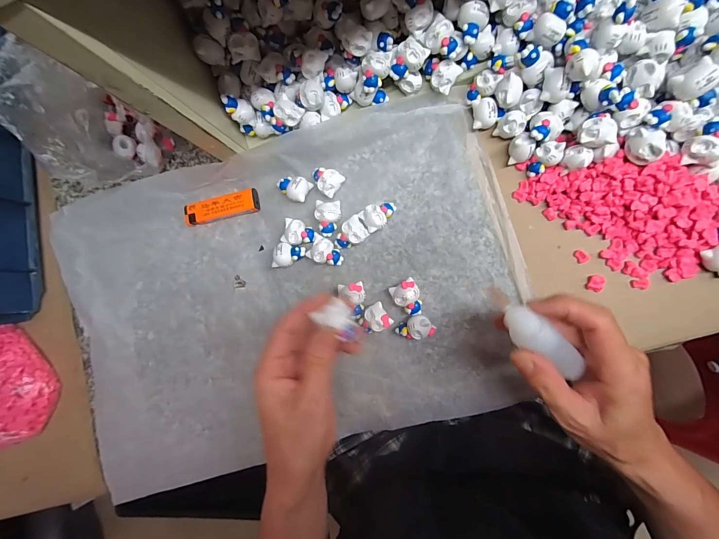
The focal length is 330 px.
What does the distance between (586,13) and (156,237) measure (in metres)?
0.451

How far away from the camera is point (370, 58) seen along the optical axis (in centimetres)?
28.9

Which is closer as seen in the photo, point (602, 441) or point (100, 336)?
point (602, 441)

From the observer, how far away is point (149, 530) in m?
1.688

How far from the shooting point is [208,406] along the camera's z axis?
346mm

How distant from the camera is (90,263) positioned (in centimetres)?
36.7

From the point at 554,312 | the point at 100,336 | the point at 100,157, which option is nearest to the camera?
the point at 554,312

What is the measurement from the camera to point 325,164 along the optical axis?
34.2 cm

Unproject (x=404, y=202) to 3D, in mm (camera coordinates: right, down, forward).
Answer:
(45, -67, 329)

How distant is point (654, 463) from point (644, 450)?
1.4 cm

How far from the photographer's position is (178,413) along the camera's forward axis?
13.83 inches

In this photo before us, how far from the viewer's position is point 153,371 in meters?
0.360

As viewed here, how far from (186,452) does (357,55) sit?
0.422m

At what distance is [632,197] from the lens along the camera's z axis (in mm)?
275

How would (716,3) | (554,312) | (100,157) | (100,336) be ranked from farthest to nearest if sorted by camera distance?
(100,336) → (100,157) → (716,3) → (554,312)

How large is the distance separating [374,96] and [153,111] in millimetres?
188

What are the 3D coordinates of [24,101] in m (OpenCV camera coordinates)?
(-0.258, -0.130, 0.253)

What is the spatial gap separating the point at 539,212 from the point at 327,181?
0.661 ft

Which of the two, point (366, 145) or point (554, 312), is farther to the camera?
point (366, 145)

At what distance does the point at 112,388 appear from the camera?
358 mm

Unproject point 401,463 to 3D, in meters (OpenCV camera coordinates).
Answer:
(0.051, 0.237, 0.401)

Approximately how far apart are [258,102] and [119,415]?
356 mm

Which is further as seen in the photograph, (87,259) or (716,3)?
(87,259)
